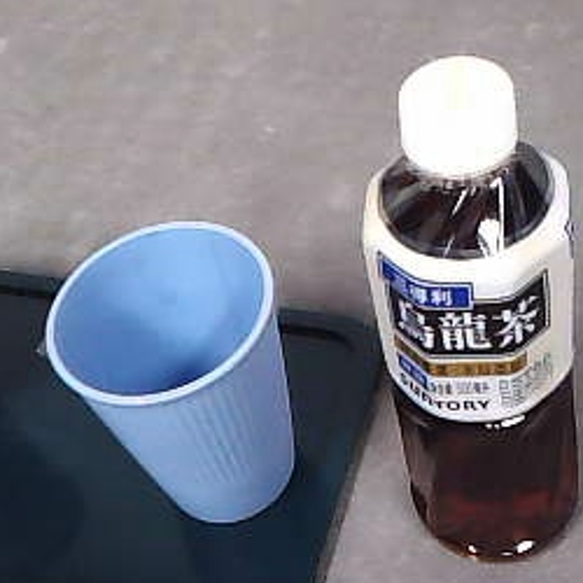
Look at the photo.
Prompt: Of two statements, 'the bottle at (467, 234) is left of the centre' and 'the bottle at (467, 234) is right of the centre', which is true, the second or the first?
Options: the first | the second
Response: the second

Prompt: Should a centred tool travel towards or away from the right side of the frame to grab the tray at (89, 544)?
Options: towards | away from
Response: away from

